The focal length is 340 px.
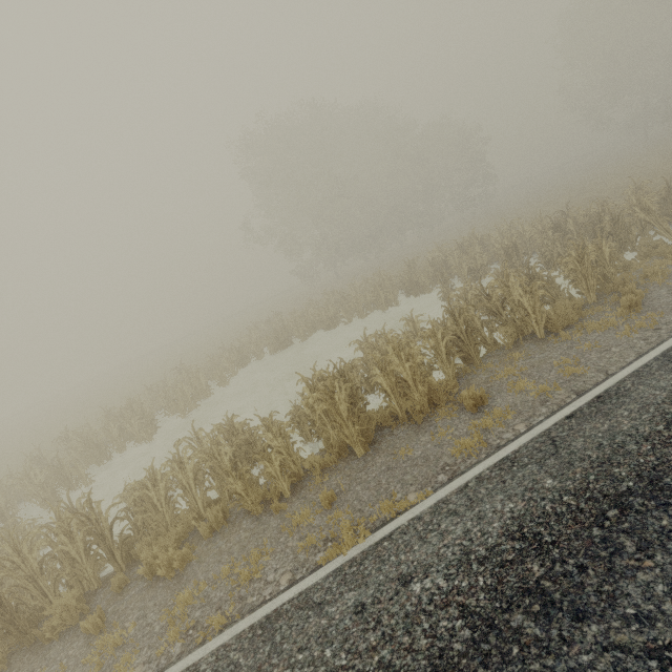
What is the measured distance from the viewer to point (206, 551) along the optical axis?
6488 millimetres

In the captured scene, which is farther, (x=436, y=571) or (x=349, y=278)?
(x=349, y=278)

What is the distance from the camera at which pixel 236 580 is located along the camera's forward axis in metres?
5.56

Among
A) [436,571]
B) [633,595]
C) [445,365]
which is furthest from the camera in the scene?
[445,365]

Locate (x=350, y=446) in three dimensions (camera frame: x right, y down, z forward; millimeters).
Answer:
(326, 2551, 7738)

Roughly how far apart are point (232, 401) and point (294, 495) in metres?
10.9

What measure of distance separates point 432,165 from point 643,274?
34.2 meters

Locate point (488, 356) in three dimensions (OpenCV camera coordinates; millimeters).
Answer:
(4089, 548, 8992)

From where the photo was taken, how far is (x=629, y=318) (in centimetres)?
782

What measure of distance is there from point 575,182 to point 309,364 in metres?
32.4

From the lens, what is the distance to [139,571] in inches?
246

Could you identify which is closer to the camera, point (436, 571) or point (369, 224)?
point (436, 571)

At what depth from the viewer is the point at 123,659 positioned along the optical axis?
4961 millimetres

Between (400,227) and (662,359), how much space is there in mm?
32790

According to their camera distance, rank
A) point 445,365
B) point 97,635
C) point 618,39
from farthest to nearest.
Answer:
point 618,39 > point 445,365 > point 97,635

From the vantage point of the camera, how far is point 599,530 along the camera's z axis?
3770 millimetres

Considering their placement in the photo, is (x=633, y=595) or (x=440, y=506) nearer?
(x=633, y=595)

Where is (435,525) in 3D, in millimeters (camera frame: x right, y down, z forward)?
(1403, 2679, 4750)

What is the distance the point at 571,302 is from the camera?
29.0 ft

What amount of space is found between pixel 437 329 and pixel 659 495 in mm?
6944
